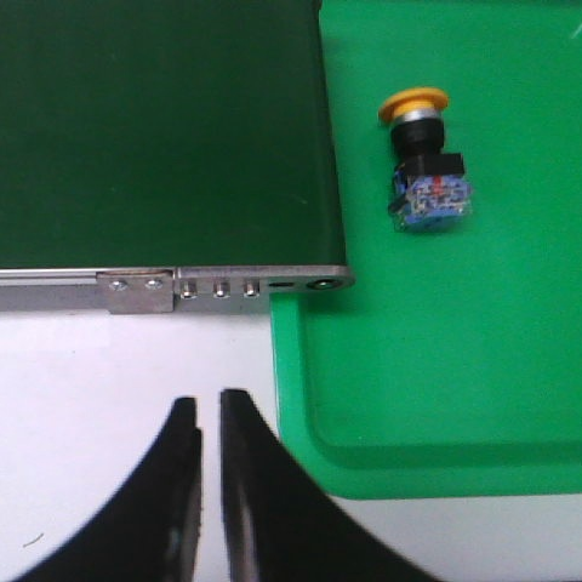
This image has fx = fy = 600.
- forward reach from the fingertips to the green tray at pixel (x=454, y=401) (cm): 17.4
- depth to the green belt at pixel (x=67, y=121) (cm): 27.1
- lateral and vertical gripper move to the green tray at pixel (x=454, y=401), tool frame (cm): right: 12.4; down: 10.0
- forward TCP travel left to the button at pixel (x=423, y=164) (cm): 22.6
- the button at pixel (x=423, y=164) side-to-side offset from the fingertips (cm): right: 11.2
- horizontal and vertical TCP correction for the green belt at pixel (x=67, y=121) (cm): left: 6.8; up: 4.1
